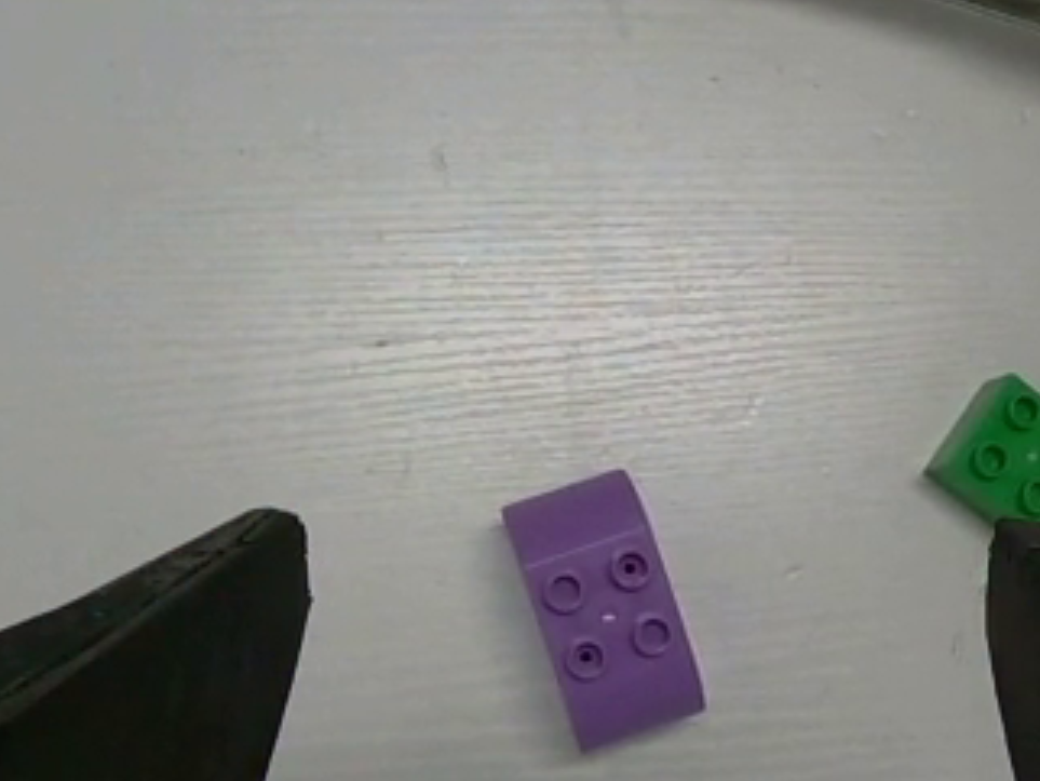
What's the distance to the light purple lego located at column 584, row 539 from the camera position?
29.3 cm
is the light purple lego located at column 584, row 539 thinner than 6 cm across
Yes
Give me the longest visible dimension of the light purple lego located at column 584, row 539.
6.0 cm
